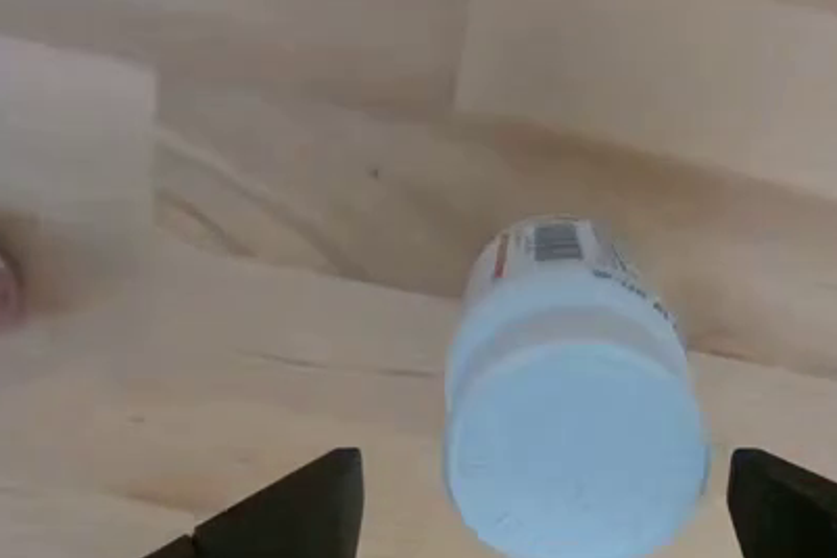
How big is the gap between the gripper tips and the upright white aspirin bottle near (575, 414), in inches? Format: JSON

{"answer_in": 0.4}

